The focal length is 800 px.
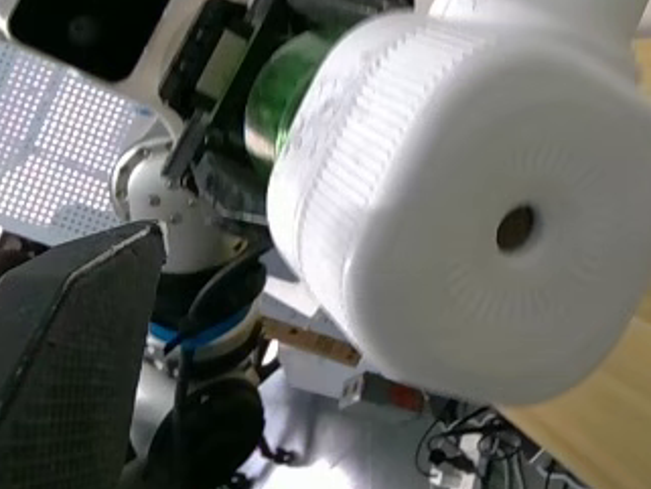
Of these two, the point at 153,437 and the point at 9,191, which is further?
the point at 9,191

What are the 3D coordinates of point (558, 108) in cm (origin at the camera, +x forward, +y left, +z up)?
(9.9, -3.0, 1.7)

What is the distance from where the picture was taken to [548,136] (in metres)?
0.100

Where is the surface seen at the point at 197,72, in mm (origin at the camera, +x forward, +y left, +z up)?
(230, 37, 50)

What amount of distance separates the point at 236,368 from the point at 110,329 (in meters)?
0.319

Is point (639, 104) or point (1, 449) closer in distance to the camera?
point (1, 449)

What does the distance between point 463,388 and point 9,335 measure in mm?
67

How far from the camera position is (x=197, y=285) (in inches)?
14.46

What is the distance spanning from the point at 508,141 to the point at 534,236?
0.017m

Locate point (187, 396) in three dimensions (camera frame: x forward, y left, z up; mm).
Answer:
(382, 63, -70)

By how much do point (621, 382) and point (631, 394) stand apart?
13 millimetres

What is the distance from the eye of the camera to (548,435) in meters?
0.527

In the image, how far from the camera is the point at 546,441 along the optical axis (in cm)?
52.7

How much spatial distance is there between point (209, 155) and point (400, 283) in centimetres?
13.6

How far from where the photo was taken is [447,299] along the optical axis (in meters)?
0.108

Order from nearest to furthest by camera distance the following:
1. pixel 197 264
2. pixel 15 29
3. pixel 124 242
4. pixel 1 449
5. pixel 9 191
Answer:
pixel 1 449 → pixel 124 242 → pixel 15 29 → pixel 197 264 → pixel 9 191

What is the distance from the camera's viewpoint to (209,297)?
35.9cm

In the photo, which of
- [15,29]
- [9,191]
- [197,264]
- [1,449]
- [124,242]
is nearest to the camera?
[1,449]

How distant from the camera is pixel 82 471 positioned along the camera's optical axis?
0.079m

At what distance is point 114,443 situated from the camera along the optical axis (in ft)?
0.293

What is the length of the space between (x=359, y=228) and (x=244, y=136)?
0.120 meters

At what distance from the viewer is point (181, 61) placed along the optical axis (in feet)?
0.760
